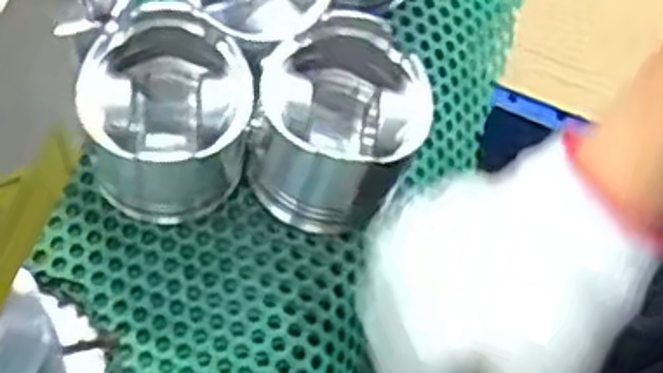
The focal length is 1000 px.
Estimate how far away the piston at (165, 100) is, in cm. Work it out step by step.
Opposite edges: (164, 1), (164, 226)
True size ≈ 12.6 cm
Size in the image = 226 - 1 = 225 px
Depth = focal length · true size / size in the image = 1000 · 12.6 / 225 = 56.0 cm
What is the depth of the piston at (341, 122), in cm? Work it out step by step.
Opposite edges: (339, 9), (339, 236)
True size ≈ 12.8 cm
Size in the image = 236 - 9 = 227 px
Depth = focal length · true size / size in the image = 1000 · 12.8 / 227 = 56.4 cm
